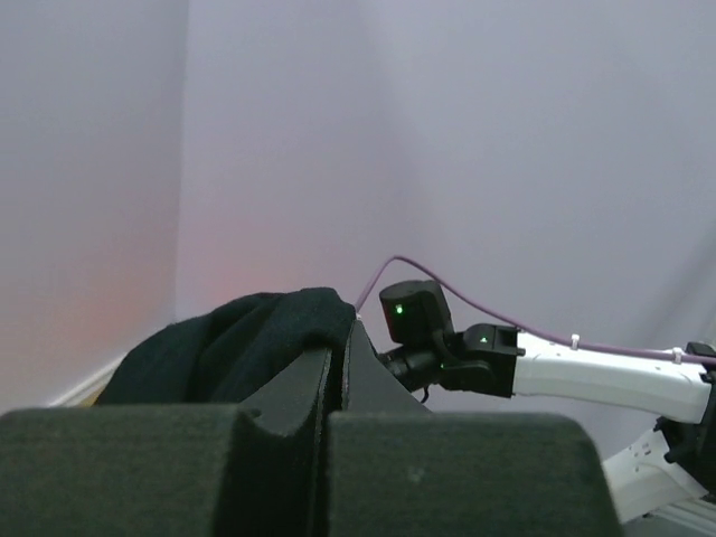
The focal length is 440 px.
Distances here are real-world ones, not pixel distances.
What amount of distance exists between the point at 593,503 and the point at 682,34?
778 millimetres

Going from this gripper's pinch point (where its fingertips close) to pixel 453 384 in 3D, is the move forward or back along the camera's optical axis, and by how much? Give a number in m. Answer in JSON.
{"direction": "forward", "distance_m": 0.333}

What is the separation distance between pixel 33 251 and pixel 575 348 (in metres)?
0.722

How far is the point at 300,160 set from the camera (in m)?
0.796

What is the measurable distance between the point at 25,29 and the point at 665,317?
3.263 ft

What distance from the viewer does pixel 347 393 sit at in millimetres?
84

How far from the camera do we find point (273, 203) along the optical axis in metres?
0.842

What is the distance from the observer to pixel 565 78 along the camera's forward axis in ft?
2.094

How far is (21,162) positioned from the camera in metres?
0.560

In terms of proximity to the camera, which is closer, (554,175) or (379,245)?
(554,175)

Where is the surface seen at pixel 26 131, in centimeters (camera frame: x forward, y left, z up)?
(55.1, 42.7, 18.2)

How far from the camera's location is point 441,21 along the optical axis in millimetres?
657

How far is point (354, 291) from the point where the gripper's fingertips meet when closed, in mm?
716

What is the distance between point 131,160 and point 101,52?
0.173 meters

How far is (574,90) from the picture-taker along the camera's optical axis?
640 mm

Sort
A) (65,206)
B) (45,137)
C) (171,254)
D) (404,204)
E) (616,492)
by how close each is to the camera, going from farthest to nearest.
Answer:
(171,254), (404,204), (65,206), (45,137), (616,492)

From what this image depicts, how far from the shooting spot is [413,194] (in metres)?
0.762

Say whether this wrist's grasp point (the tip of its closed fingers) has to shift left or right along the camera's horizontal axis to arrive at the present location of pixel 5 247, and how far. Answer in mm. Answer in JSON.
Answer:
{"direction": "left", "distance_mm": 469}

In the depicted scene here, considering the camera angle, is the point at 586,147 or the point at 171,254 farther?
the point at 171,254

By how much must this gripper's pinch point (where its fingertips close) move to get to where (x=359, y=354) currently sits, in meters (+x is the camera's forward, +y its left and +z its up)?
(-0.041, -0.005, -0.003)

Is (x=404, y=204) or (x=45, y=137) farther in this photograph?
(x=404, y=204)

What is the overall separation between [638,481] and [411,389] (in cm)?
26.3

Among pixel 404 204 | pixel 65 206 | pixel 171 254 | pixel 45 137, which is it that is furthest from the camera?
pixel 171 254

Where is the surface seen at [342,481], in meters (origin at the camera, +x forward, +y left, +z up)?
(0.031, 0.001, -0.015)

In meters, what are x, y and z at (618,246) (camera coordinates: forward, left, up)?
(0.701, -0.415, 0.045)

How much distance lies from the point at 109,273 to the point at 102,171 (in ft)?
0.613

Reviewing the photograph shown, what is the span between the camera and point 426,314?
0.488 meters
